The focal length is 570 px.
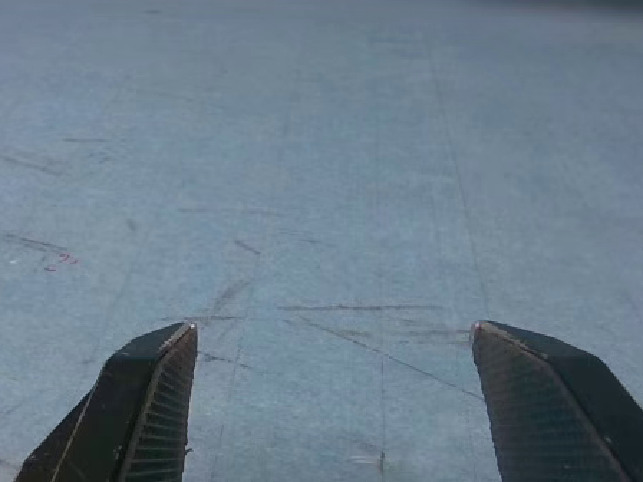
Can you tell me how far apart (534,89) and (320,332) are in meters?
0.214

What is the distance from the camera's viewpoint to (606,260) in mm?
214

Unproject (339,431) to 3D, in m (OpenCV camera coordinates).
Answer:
(0.005, 0.049, 0.144)

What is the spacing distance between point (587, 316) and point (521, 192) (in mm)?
66

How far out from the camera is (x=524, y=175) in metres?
0.249

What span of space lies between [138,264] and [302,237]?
2.23 inches

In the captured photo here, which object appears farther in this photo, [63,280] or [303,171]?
[303,171]

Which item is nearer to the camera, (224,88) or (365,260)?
(365,260)

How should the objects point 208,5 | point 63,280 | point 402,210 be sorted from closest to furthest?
point 63,280, point 402,210, point 208,5

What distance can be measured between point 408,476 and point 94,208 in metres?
0.137

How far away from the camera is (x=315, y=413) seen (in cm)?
14.7

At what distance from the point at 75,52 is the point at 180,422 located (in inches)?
10.16

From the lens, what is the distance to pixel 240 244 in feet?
0.631

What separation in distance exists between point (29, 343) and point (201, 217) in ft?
0.240

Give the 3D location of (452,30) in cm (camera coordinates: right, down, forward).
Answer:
(8.0, -12.9, 36.5)

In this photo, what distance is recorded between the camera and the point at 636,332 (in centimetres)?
18.8

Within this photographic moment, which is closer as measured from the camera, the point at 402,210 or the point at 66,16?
the point at 402,210

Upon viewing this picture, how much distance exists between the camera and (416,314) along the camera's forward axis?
7.03 inches

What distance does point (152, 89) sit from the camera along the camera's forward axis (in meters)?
0.265

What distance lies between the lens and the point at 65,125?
234 mm

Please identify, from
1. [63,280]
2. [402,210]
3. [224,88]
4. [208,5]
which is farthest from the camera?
[208,5]

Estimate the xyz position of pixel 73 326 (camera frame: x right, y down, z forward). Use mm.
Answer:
(-72, 25, 158)

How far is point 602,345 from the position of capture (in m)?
0.182
